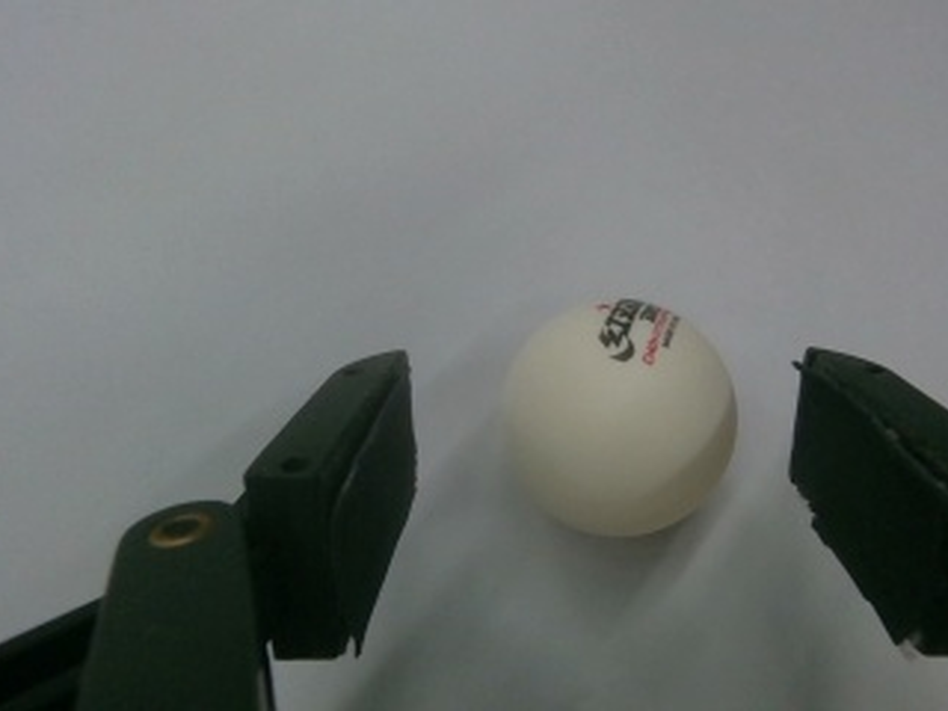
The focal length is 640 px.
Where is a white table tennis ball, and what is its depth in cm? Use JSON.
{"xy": [617, 398], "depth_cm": 9.2}
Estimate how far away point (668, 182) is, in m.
0.169
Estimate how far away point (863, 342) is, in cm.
14.7
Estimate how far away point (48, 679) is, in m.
0.060
